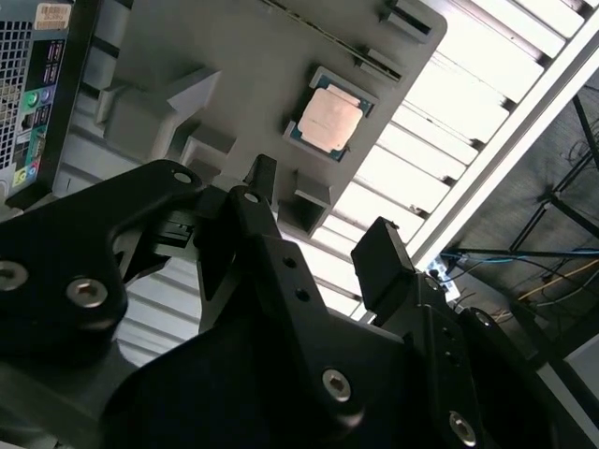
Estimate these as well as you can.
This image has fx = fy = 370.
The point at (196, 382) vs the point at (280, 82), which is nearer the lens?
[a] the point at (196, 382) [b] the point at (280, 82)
[a]
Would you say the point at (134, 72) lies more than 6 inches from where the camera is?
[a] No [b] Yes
[b]
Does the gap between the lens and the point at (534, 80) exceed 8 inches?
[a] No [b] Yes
[b]
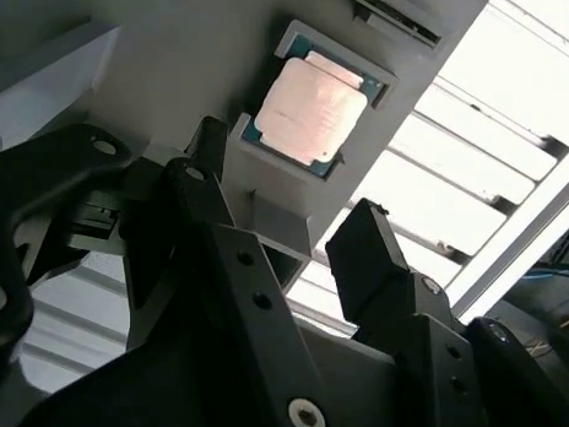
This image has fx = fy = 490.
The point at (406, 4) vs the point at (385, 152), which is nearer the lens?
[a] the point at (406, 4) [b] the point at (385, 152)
[a]
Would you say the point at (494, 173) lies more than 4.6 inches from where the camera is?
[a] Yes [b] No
[a]
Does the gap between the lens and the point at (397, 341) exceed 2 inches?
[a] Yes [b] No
[a]
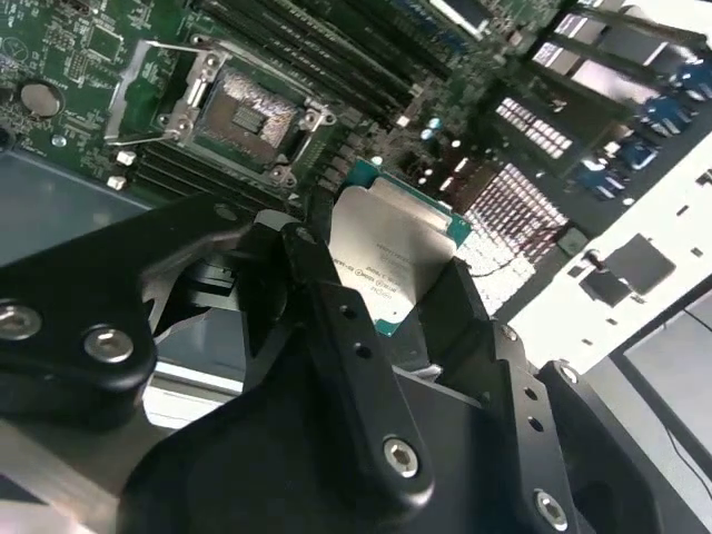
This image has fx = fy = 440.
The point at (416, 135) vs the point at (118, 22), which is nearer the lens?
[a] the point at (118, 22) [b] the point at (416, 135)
[a]
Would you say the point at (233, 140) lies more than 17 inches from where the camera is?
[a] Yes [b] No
[b]
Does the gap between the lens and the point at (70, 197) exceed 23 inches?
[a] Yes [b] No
[b]
